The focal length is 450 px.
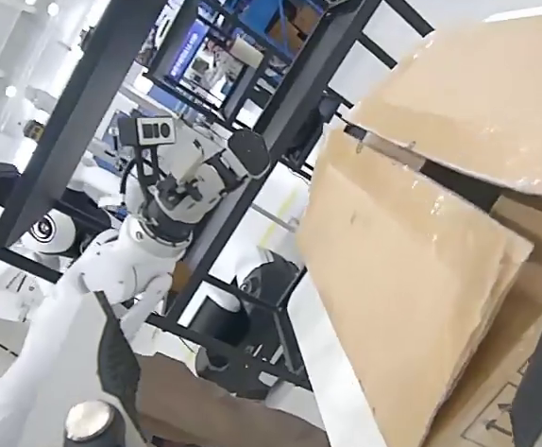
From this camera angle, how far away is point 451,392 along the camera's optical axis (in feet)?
0.615

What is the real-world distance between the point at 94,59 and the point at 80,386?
2.602 ft

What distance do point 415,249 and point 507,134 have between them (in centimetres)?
7.5

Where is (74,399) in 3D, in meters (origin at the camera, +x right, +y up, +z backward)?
(-0.038, -0.035, -0.093)

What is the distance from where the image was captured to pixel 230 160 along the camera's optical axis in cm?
57.6

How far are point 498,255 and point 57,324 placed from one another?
0.569m

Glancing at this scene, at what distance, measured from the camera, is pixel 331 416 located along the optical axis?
53.9cm

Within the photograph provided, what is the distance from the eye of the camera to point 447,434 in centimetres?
18.2

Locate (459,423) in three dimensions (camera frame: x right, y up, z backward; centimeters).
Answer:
(8.0, -8.9, -18.1)

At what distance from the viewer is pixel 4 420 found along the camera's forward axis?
1.976 ft

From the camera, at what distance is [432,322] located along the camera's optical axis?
0.654 ft

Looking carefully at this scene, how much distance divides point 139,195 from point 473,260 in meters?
0.469

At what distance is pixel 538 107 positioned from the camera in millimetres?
203

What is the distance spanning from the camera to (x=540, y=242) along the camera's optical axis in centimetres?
19.2

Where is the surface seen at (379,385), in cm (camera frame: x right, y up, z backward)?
(5.4, -8.7, -22.5)

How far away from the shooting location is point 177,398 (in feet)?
3.429
